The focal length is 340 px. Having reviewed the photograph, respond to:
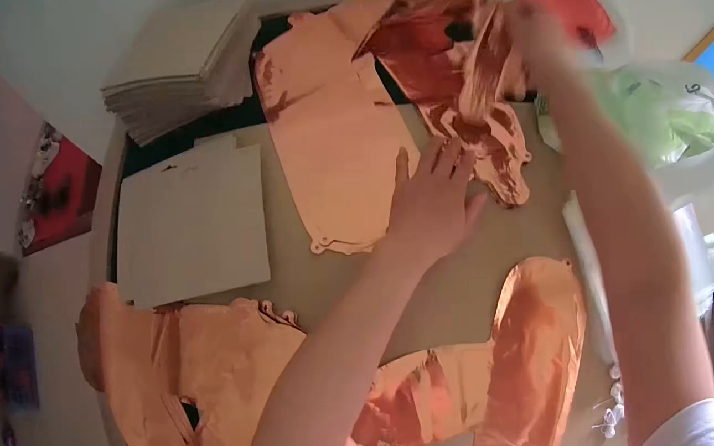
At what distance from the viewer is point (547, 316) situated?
12.71 inches

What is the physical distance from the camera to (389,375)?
0.317 metres

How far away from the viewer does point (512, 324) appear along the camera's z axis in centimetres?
32.4

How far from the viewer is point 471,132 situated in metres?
0.393

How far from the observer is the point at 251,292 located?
343 mm

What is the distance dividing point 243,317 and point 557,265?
355 millimetres

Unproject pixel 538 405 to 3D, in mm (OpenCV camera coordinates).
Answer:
(192, 201, 294)

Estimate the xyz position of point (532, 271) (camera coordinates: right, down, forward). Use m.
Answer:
(0.193, 0.053, 0.338)

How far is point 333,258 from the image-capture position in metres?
0.355

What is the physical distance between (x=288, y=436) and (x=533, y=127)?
455mm

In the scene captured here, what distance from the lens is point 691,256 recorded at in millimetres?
296

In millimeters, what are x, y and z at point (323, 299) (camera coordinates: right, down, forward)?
(-35, 77, 338)

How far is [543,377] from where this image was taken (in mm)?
304

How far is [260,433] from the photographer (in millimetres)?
237

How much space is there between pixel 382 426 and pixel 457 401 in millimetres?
82
